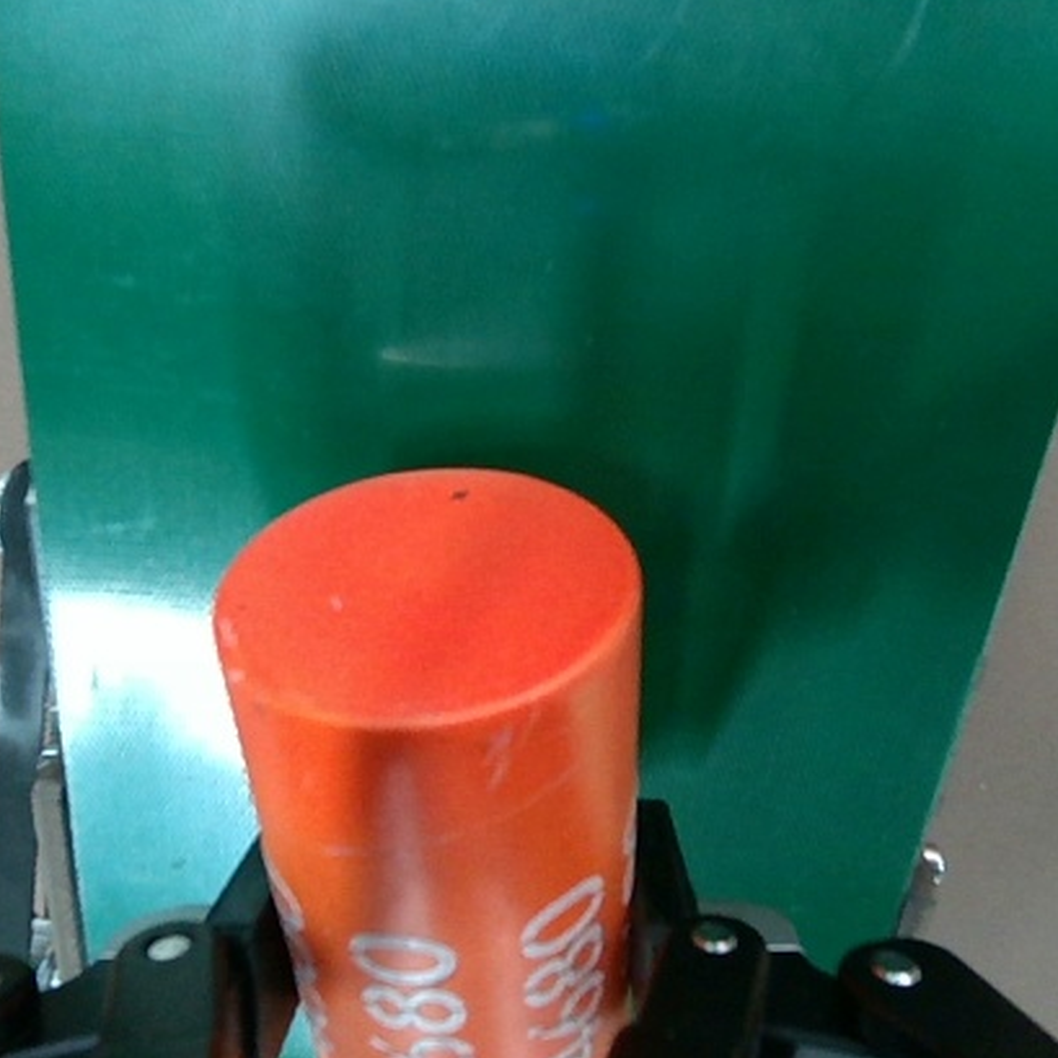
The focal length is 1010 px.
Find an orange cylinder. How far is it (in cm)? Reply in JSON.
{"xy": [428, 629], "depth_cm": 10.0}
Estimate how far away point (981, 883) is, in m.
0.261
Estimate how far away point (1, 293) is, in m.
0.215
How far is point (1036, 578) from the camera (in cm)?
22.6
